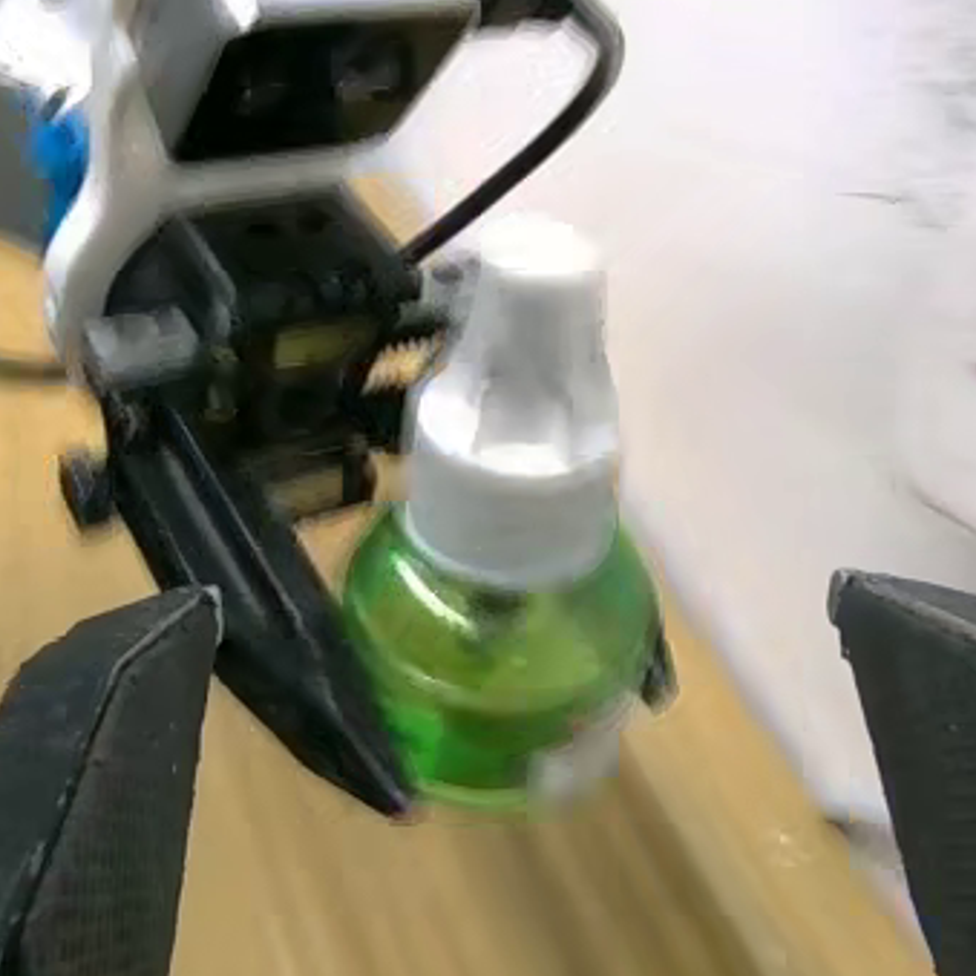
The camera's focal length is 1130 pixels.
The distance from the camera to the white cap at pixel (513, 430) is 0.147 m.
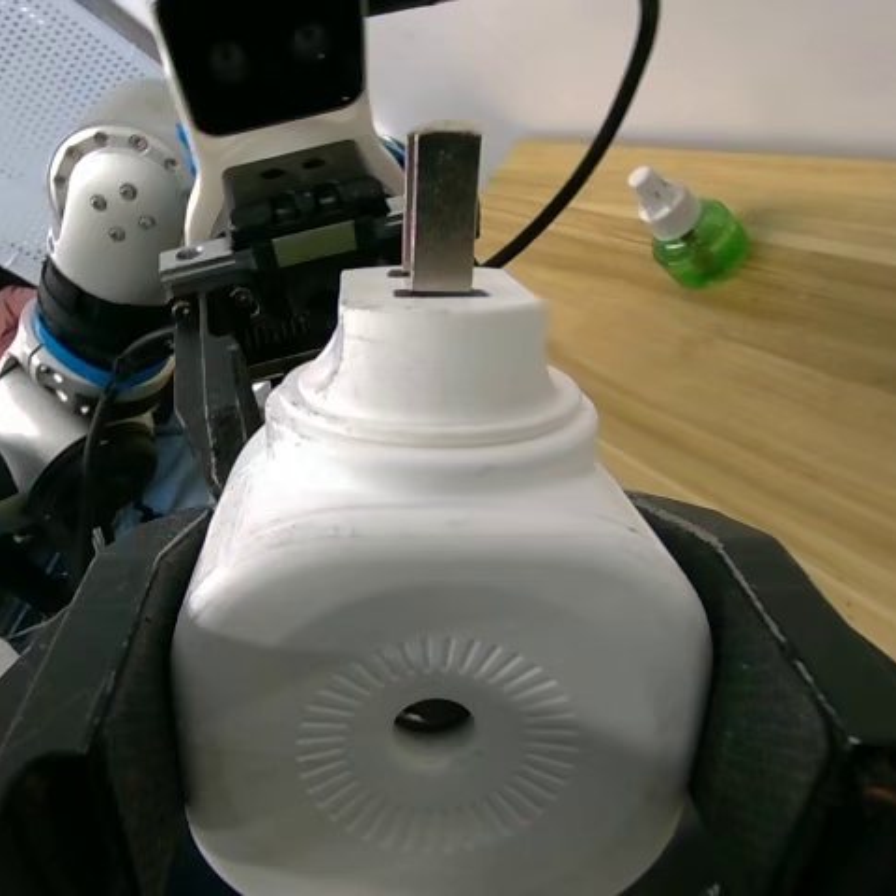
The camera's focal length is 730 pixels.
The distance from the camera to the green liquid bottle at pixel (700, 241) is 0.412 m.
